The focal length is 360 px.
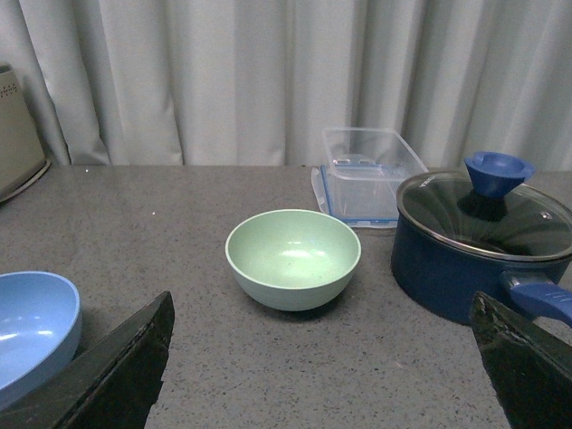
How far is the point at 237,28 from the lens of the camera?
1.876 ft

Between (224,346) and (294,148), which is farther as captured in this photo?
(294,148)

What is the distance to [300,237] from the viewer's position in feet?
1.404

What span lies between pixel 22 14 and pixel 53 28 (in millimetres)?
57

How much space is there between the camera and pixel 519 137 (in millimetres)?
664

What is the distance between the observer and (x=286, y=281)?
0.400 meters

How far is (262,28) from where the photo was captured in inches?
22.85

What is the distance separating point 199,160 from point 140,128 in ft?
0.391

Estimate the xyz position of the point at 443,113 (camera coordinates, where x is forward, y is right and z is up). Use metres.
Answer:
(0.663, 0.289, 0.186)

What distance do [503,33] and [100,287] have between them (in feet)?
2.391

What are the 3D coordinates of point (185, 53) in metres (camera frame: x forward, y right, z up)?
(0.603, -0.169, 0.269)

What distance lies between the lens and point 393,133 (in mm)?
665

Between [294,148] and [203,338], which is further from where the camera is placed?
[294,148]

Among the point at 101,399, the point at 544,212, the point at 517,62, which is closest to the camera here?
the point at 101,399

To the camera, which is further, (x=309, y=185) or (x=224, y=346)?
(x=309, y=185)

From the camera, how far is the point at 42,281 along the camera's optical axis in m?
0.326

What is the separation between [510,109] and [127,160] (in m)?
0.727

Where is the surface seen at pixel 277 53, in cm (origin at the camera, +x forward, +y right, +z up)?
(60.5, -1.4, 26.9)

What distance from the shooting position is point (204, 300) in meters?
0.379

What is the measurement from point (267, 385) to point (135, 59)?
0.547 meters

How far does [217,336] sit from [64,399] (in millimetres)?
289

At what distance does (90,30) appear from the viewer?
0.592 m

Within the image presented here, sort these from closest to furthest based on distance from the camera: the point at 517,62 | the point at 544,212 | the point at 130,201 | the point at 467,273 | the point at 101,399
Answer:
the point at 101,399 → the point at 467,273 → the point at 544,212 → the point at 130,201 → the point at 517,62
